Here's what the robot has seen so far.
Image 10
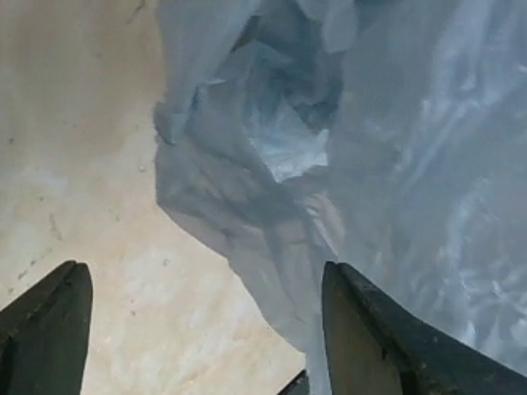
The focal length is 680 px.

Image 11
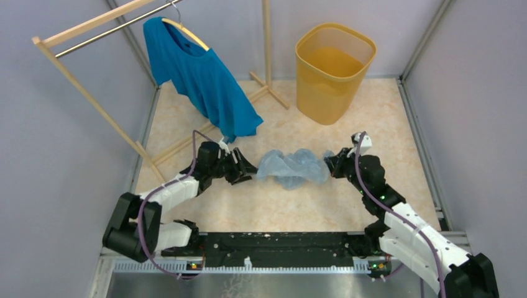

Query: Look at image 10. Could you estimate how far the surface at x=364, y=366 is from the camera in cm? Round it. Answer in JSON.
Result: {"value_cm": 11}
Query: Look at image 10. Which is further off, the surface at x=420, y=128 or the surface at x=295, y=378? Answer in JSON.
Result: {"value": "surface at x=295, y=378"}
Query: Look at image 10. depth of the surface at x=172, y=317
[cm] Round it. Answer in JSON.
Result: {"value_cm": 27}
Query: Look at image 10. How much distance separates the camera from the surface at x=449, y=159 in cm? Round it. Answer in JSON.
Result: {"value_cm": 15}
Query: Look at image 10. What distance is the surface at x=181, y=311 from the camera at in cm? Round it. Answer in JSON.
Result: {"value_cm": 28}
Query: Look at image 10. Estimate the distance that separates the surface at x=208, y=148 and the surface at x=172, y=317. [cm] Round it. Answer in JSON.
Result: {"value_cm": 12}
